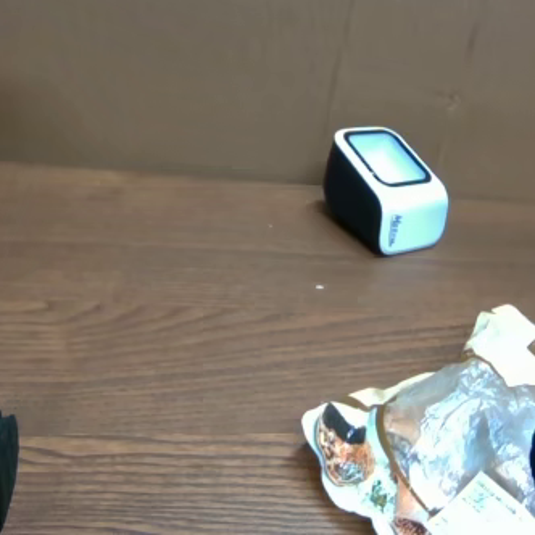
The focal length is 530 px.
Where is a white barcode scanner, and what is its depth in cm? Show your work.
Position in the image: (385, 194)
Edges: (334, 143), (434, 244)
Apparent size = sqrt((434 - 334)^2 + (244 - 143)^2) = 142 px
Physical size ≈ 14.4 cm
Depth = focal length * physical size / apparent size = 530 * 14.4 / 142 = 53.7 cm
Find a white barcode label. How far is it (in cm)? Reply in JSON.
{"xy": [485, 510], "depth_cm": 24.8}
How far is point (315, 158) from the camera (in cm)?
63.4
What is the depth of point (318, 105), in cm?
60.2
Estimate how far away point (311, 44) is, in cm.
56.6
